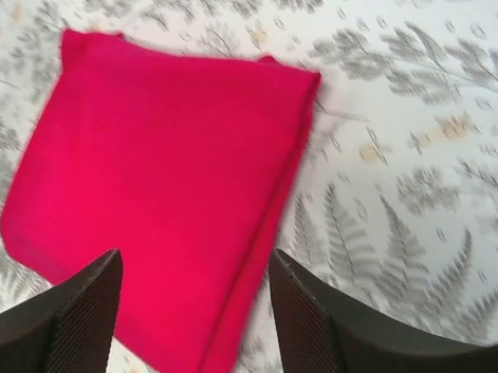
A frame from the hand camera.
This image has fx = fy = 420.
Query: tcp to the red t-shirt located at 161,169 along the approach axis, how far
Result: 12.5 cm
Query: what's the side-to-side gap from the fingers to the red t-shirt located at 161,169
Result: 2.5 cm to the left
